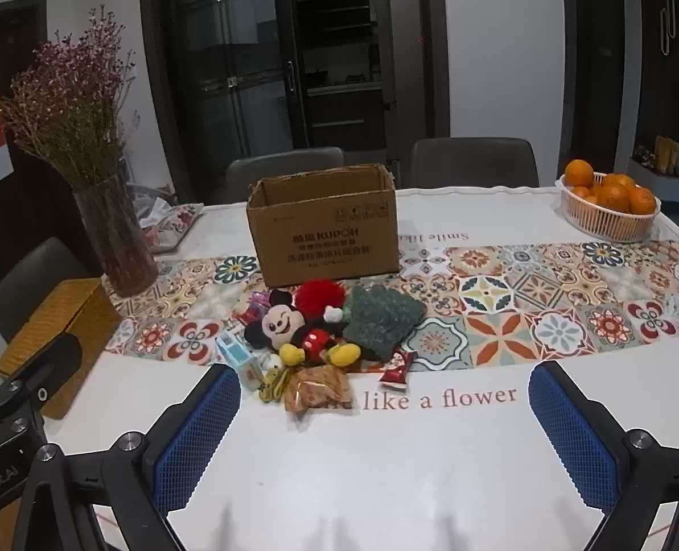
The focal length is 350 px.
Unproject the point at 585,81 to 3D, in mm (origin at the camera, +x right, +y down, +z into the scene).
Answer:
(2315, -1884, 2369)

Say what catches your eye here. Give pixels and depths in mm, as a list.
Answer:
- lidded wicker basket (95, 325): 521 mm
- red pompom (320, 297): 494 mm
- Mickey Mouse plush (303, 330): 457 mm
- small blue box (234, 354): 422 mm
- open cardboard box (324, 231): 548 mm

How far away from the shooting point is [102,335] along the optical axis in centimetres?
53.4

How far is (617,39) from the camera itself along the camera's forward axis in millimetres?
1724

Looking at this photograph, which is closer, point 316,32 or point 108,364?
point 108,364

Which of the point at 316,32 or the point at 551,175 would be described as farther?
the point at 316,32

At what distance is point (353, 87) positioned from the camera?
3.20 meters

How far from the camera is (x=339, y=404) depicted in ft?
1.32

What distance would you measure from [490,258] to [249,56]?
5.429 feet

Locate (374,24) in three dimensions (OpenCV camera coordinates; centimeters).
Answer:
(28.7, -261.7, 297.6)

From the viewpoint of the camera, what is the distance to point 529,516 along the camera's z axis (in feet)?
0.81

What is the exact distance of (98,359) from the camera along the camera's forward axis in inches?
20.24

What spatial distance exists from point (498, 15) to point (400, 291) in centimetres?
147.8

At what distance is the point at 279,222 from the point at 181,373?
0.28 m

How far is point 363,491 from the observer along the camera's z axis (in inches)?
12.14

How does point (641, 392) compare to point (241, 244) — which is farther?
point (241, 244)

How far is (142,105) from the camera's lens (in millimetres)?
1631

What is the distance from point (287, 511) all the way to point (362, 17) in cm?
393.0
